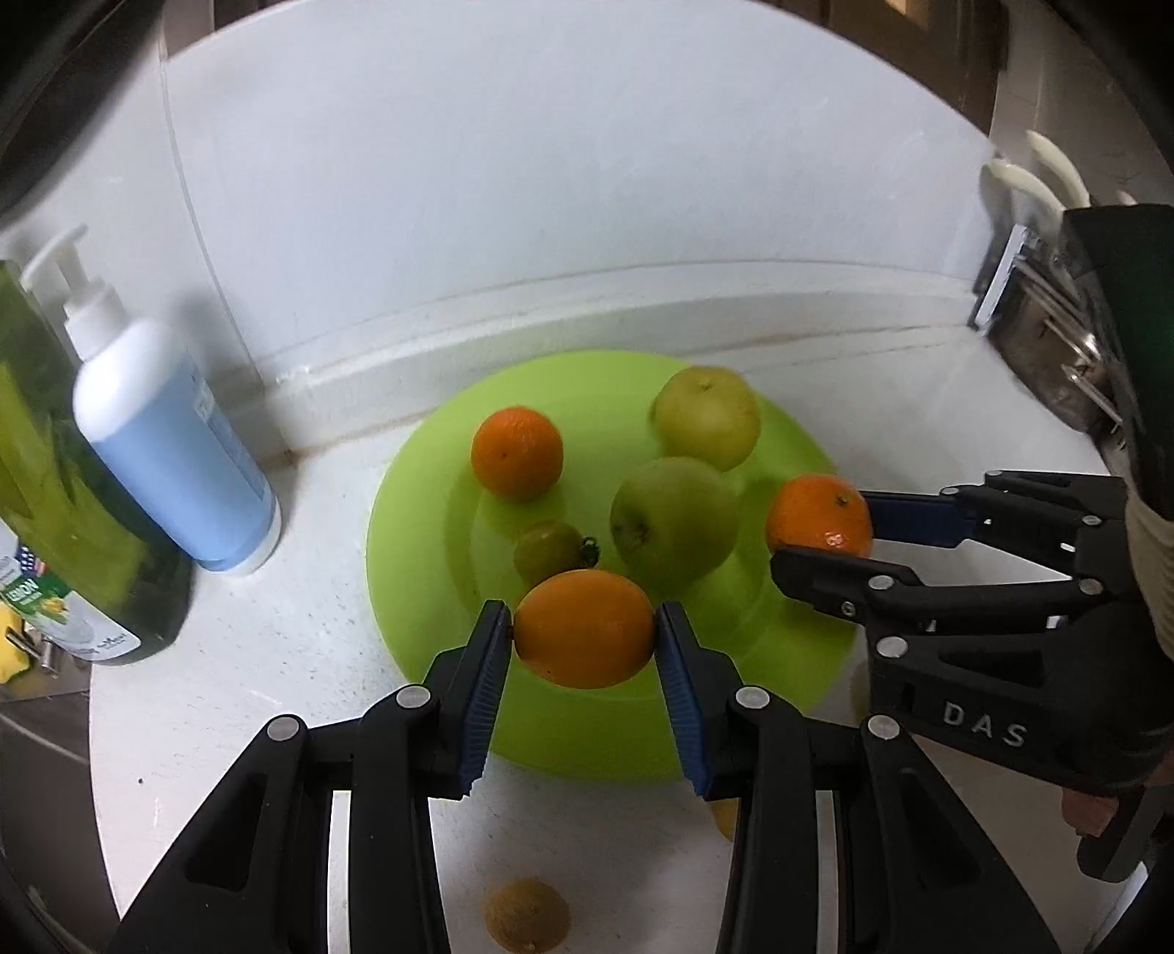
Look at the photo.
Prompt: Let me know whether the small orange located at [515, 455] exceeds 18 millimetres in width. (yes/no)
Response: yes

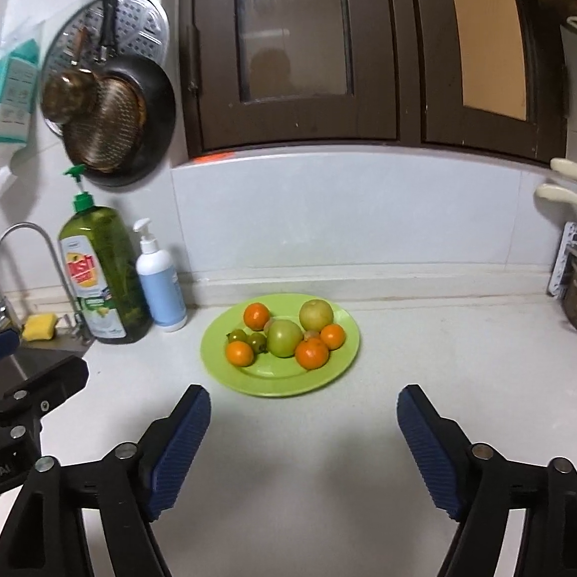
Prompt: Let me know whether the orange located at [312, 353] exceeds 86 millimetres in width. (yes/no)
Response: no

